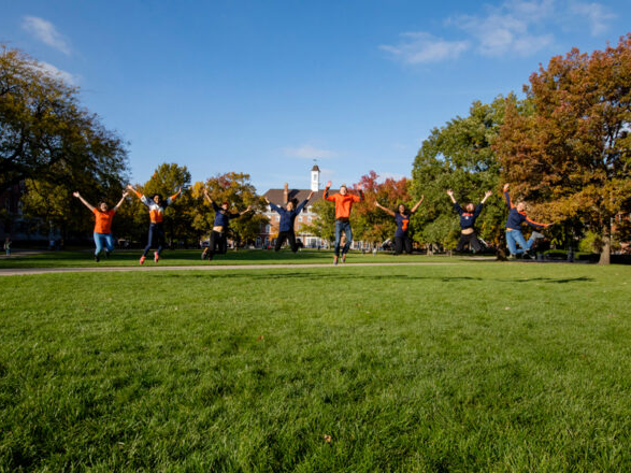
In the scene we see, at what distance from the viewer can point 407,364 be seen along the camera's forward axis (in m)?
4.52

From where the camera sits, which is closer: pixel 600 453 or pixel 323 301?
pixel 600 453

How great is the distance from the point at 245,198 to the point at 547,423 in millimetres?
49823

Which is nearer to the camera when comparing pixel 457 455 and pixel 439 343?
pixel 457 455

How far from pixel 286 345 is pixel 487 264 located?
26.8 meters

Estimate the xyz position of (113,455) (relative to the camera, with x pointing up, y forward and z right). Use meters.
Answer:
(-1.55, 2.61, -1.43)

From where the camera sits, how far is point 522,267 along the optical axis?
84.8ft

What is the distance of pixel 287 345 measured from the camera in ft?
17.1

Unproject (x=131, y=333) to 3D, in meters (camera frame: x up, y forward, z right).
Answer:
(-1.48, 5.61, -2.80)

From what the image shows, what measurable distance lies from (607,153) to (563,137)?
3990mm

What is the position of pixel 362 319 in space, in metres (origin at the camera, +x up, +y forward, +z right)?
(-1.57, 6.96, 0.89)

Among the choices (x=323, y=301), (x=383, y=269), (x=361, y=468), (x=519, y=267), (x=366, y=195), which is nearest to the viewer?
(x=361, y=468)

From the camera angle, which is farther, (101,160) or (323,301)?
(101,160)

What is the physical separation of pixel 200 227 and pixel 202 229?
3.00 feet

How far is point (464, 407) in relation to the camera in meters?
3.44

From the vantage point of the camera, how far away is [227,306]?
7.99 m

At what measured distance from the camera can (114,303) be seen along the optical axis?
801 cm

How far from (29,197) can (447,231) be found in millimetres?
49728

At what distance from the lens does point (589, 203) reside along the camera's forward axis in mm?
23786

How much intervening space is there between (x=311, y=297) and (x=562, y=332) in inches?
212

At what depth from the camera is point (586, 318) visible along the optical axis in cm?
762

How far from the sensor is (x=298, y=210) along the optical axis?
519 inches

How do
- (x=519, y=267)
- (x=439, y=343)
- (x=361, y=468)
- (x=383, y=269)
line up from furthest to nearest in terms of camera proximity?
(x=519, y=267) > (x=383, y=269) > (x=439, y=343) > (x=361, y=468)
